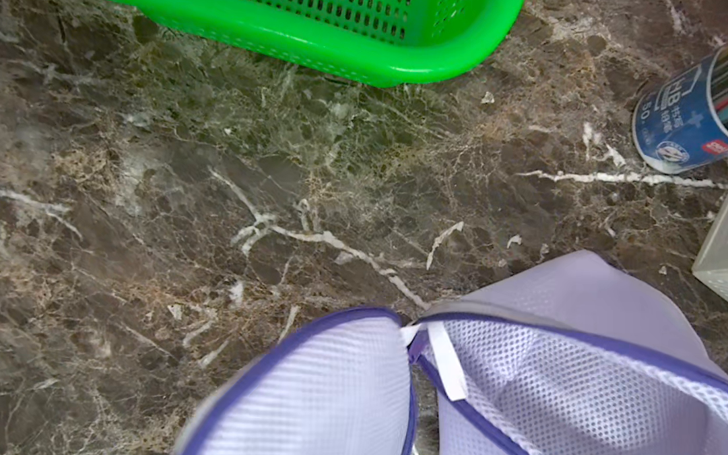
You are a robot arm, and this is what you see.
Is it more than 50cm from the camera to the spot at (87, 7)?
no

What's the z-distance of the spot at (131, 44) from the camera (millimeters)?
316mm

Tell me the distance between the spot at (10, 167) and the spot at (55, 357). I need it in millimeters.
114mm

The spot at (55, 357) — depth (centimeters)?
28.2cm

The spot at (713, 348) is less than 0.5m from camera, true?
yes

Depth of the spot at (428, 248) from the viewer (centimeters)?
31.9cm

